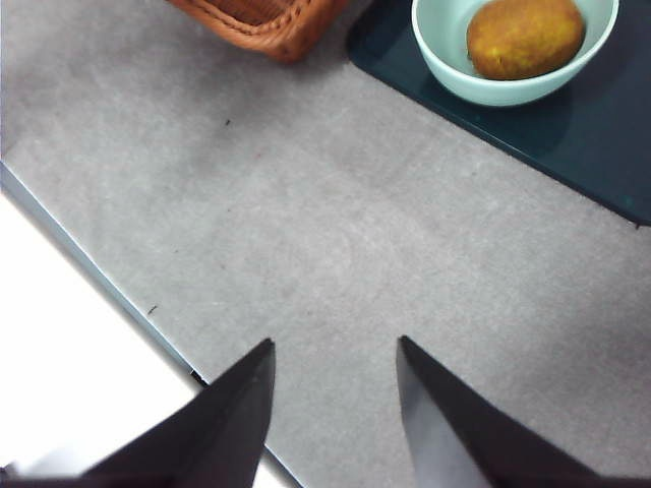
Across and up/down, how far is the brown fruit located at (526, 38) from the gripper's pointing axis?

Right by 11.8 cm, up by 8.7 cm.

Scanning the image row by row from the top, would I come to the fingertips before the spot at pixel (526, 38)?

No.

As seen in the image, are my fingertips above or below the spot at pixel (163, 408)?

Above.

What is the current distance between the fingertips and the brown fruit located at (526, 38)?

About 25.2 cm.

